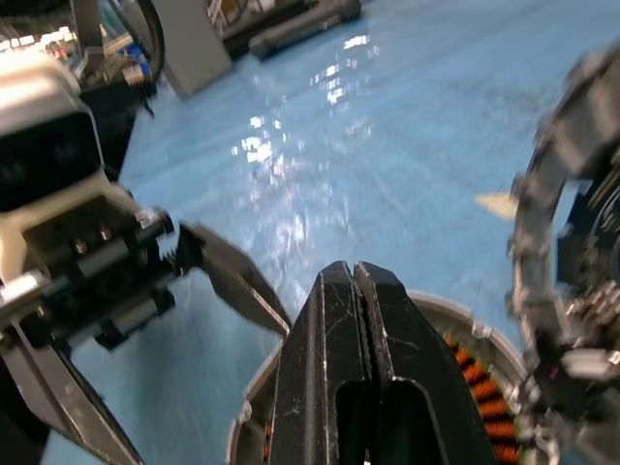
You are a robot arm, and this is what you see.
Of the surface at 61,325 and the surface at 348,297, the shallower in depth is the surface at 348,297.
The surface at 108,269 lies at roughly 15.9 centimeters from the camera.
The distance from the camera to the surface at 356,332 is 6.8 centimeters.
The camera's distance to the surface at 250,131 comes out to 44.0 centimeters.
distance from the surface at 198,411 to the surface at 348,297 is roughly 14.4 centimeters
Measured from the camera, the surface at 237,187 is 34.9 centimeters away.
